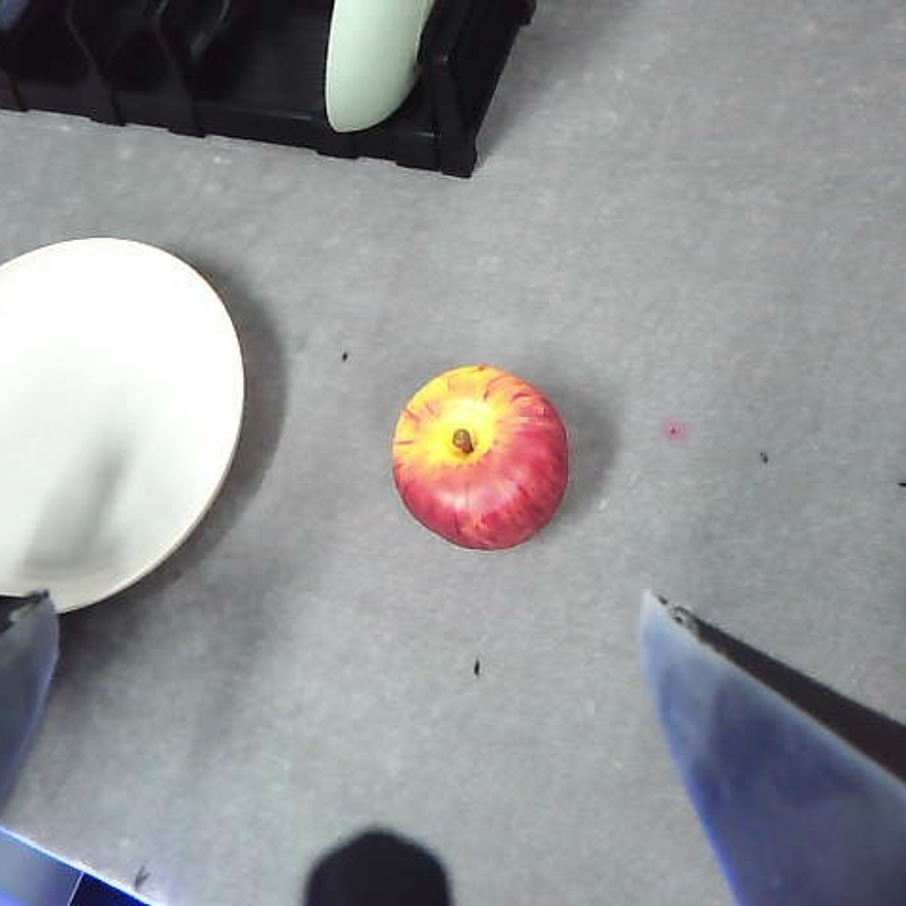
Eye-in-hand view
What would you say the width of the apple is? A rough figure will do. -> approx. 0.07 metres
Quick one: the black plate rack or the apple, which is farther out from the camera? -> the black plate rack
